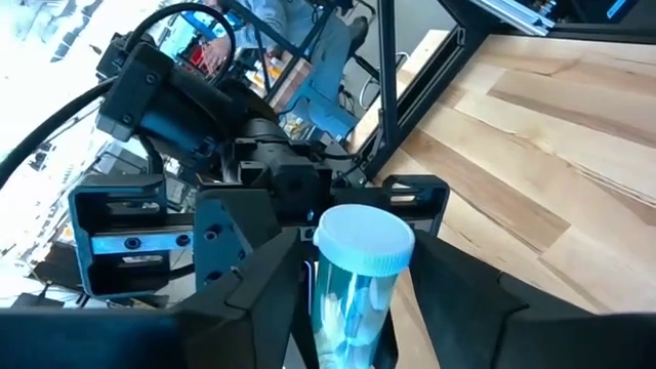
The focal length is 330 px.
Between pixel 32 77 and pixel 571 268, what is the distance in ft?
18.461

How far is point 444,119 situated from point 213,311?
50.9cm

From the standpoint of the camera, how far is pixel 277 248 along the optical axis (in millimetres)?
87

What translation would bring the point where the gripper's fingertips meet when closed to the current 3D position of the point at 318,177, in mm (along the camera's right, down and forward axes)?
(-16, -24, 47)

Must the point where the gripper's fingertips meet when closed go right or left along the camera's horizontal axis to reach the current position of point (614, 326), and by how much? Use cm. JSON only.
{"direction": "right", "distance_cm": 2.5}

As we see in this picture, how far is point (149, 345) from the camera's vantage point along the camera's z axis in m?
0.035

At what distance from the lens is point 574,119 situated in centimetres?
34.3

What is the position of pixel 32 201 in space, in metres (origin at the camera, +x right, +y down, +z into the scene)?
(-4.050, 0.191, 4.463)

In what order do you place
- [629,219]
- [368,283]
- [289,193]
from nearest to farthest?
[368,283]
[289,193]
[629,219]

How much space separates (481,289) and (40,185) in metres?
5.951

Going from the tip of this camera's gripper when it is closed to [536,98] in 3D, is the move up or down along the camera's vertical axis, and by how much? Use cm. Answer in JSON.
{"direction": "up", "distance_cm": 12.5}

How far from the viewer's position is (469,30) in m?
0.515

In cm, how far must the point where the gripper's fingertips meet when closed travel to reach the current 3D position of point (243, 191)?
6.3

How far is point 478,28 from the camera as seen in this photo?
512 mm

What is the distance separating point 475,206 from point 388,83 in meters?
0.238

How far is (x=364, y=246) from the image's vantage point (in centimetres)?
9.3

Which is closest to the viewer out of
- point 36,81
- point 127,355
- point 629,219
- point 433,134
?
point 127,355

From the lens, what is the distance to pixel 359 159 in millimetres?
606

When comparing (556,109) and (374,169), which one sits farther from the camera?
(374,169)

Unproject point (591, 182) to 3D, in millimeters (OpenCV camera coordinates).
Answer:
(240, -4, 301)

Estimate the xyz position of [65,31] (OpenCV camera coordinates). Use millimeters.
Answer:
(-3280, -1932, 4063)

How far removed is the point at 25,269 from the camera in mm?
4164

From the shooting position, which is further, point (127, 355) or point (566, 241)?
point (566, 241)

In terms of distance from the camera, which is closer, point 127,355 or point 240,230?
point 127,355

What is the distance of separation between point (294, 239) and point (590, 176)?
328 mm

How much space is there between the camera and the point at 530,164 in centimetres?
35.9

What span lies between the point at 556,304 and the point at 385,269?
0.041m
